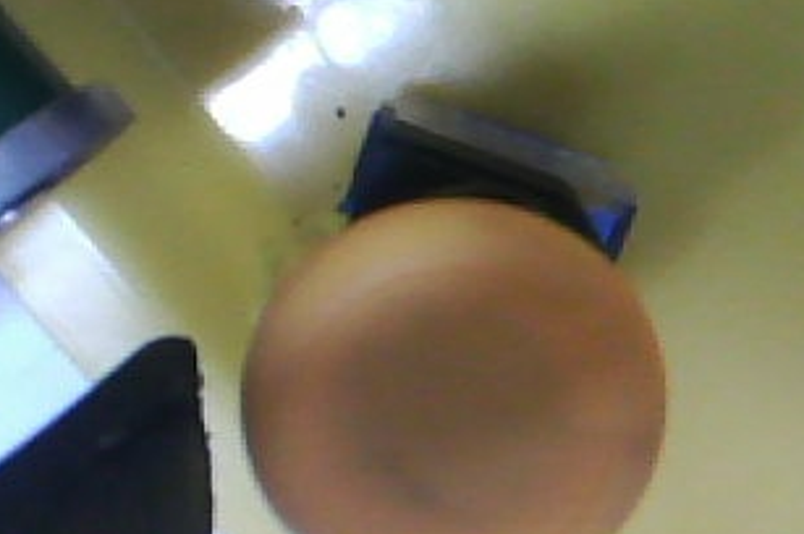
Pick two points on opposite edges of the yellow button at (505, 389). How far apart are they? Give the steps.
Real size ~ 3.9 cm
Edge pixels: (285, 279), (655, 464)
Apparent size = sqrt((655 - 285)**2 + (464 - 279)**2) = 414 px
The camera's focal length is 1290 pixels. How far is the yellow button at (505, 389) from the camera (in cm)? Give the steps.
Depth = focal length * real size / apparent size = 1290 * 3.9 / 414 = 12.2 cm
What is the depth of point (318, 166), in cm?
18.6
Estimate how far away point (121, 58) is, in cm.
17.5
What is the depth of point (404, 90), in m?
0.19
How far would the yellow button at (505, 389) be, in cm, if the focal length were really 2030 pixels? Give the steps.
Depth = focal length * real size / apparent size = 2030 * 3.9 / 414 = 19.1 cm
